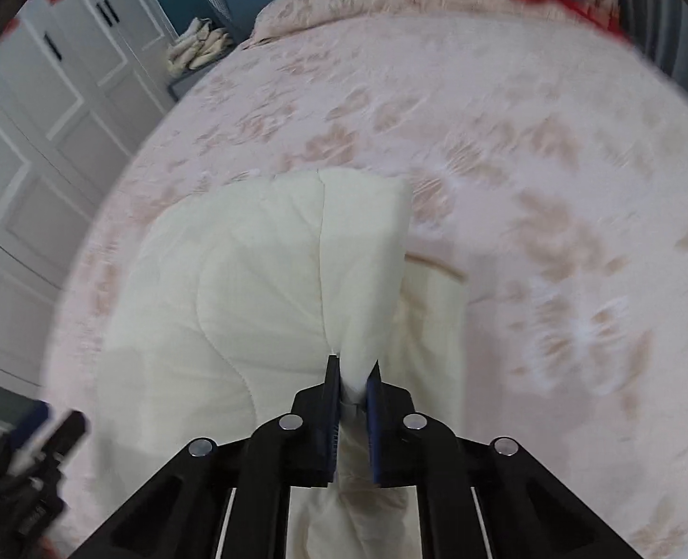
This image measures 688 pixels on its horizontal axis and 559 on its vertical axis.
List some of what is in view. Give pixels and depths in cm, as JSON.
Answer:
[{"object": "garment", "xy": [258, 282], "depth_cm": 14.2}]

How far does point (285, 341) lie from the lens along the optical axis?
12.9 centimetres

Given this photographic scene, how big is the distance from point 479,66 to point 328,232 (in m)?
0.52

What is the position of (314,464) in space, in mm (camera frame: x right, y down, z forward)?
(-8, 46, 64)

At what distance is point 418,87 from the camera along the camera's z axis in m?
0.39

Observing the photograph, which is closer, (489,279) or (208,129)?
(489,279)

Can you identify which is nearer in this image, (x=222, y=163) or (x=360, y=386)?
(x=360, y=386)

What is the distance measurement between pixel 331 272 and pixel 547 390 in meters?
0.18

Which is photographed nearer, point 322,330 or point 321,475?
point 321,475

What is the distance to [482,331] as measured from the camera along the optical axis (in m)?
0.20

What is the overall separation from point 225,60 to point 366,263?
50.85 inches

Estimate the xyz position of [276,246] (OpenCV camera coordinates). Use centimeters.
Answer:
(-3.5, -1.7, 14.8)

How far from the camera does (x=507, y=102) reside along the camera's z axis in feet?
1.07

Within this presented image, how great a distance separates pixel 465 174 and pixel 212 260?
0.838 feet

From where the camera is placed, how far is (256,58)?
29.08 inches

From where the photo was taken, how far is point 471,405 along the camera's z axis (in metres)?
0.18

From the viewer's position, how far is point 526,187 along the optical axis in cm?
25.0

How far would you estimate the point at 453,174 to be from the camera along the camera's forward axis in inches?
11.06
